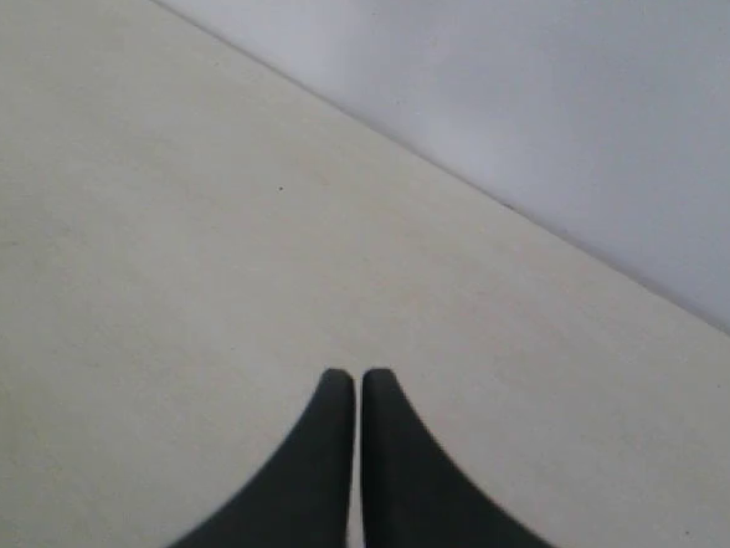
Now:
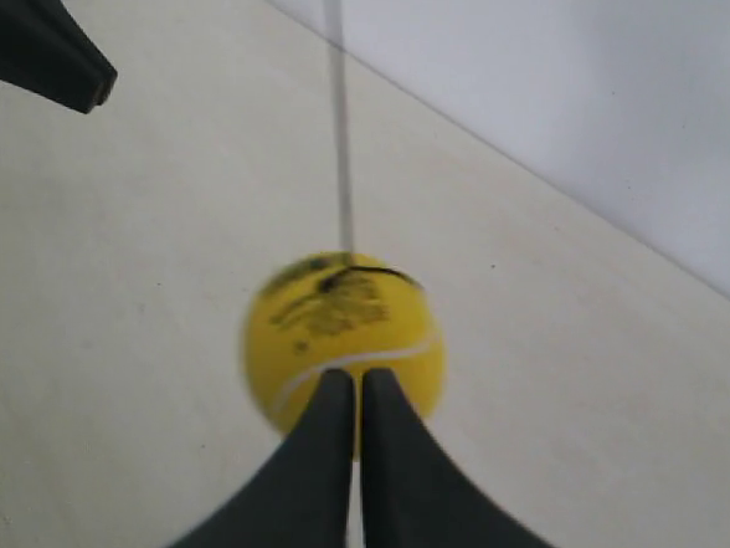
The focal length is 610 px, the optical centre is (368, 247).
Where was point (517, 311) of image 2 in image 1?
[305, 230]
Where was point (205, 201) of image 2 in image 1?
out of view
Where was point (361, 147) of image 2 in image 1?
[136, 79]
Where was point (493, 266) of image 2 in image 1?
[281, 191]
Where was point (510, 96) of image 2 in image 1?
[285, 19]
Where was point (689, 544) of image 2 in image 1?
[452, 403]
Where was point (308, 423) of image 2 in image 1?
on the gripper
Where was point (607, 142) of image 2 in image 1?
[376, 62]
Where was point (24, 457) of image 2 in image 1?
out of view
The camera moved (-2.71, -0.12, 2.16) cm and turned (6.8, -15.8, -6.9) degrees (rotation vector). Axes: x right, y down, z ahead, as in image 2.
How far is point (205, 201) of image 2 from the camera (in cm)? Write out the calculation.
Same point in image 1: out of view, so can't triangulate
Depth ≈ 49.5 cm
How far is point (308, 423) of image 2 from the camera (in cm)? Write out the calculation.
Same point in image 1: it moves with the camera, so can't triangulate
Depth ≈ 9.3 cm
